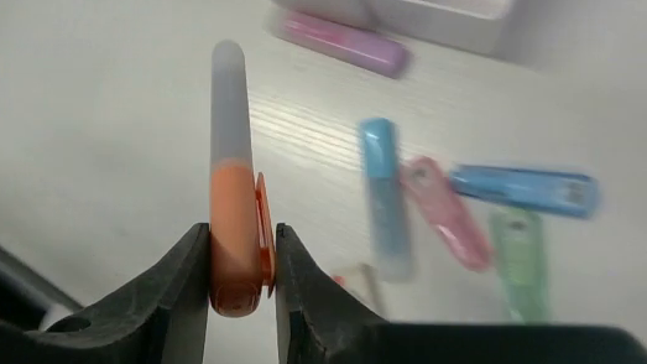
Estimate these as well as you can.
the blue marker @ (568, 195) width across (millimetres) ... 24
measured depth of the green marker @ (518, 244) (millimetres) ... 307
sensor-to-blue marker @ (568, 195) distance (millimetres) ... 298
